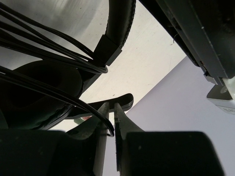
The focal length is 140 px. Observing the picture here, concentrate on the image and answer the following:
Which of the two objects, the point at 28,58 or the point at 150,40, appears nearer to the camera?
the point at 28,58

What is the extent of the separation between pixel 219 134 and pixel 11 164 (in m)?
0.047

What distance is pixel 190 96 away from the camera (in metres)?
0.510

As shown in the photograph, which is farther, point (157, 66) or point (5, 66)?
point (157, 66)

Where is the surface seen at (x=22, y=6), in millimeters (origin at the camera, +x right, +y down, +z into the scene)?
(-90, -80, 135)

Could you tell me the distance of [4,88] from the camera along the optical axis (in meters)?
0.119

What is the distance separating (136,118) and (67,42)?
15.0 cm

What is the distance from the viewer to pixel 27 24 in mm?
149

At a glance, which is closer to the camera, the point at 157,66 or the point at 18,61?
the point at 18,61

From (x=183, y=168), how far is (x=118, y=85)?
0.359 m

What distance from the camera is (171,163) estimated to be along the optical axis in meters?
0.030

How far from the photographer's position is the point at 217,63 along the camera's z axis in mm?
67

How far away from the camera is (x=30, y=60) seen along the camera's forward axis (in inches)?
7.20

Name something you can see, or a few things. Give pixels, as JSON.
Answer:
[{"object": "cord", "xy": [81, 59]}]

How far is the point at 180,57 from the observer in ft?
1.594

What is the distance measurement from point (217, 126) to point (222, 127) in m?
0.012

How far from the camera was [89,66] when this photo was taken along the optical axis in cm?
13.3

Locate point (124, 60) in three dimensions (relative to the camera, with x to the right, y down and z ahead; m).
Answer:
(0.014, -0.063, 0.308)
